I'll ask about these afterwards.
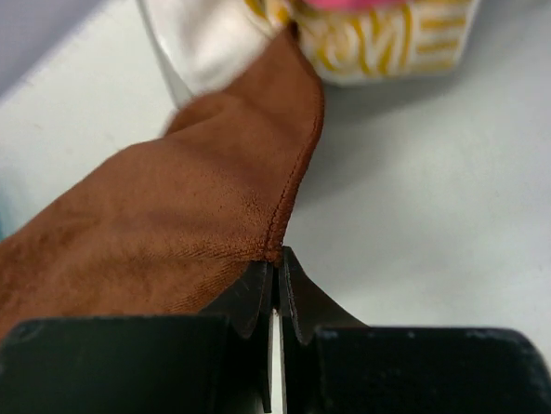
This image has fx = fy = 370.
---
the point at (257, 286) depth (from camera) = 9.8 cm
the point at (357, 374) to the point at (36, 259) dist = 28.3 cm
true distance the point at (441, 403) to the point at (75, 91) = 64.7 cm
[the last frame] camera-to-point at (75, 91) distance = 55.8 cm
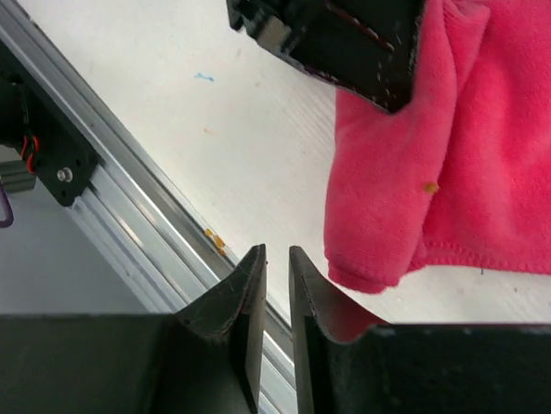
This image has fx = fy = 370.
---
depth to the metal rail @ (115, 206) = 32.2 cm
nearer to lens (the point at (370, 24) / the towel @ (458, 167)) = the point at (370, 24)
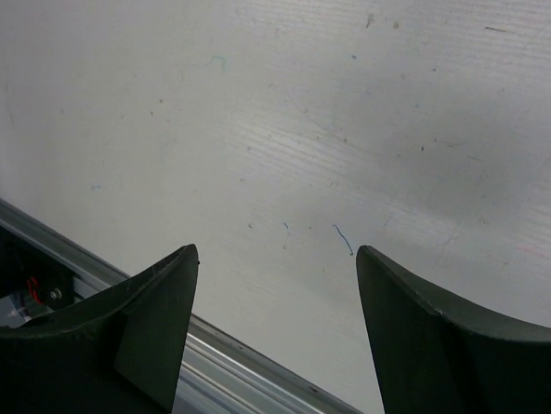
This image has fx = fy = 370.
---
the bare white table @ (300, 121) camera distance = 24.0 cm
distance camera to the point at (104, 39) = 30.5 cm
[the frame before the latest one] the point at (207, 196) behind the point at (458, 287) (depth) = 6.8 cm
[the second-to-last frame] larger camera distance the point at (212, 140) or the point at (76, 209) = the point at (76, 209)
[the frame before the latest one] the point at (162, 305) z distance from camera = 32.5 cm
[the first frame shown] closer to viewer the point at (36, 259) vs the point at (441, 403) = the point at (441, 403)
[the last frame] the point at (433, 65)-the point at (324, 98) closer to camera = the point at (433, 65)
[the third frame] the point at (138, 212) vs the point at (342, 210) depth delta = 10.2 cm
